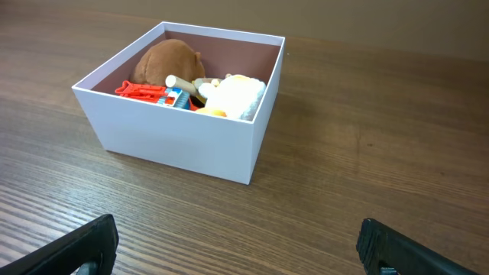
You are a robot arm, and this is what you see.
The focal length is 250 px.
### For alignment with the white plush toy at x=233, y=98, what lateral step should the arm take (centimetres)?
1.2 cm left

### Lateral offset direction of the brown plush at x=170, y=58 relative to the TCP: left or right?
left

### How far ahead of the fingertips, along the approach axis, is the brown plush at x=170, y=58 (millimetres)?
263 mm

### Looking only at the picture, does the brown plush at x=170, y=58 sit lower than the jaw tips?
no

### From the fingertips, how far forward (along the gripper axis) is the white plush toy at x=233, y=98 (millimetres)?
206 mm

